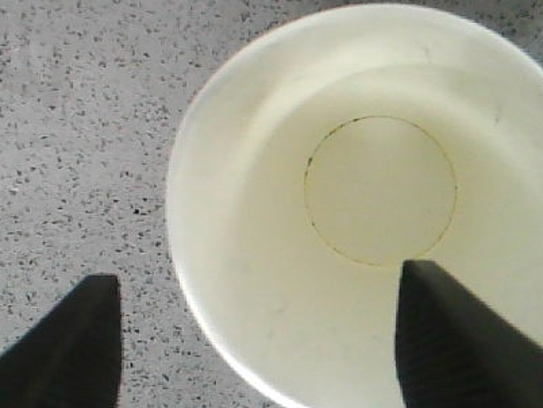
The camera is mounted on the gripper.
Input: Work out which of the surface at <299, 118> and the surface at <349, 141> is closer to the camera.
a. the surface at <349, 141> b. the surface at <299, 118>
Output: b
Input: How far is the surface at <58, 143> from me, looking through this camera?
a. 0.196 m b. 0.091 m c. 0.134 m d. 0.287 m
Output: d
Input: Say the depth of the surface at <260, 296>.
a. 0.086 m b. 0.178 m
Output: b
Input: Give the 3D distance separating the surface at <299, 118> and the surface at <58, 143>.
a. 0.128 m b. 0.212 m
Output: a
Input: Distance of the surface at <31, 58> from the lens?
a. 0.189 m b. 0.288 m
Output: b
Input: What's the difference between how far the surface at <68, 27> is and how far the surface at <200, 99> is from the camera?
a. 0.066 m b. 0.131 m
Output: b
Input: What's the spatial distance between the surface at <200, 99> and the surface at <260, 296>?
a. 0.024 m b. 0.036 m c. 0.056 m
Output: c
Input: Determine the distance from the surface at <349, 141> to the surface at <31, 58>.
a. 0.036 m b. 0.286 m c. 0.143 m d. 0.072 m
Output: c
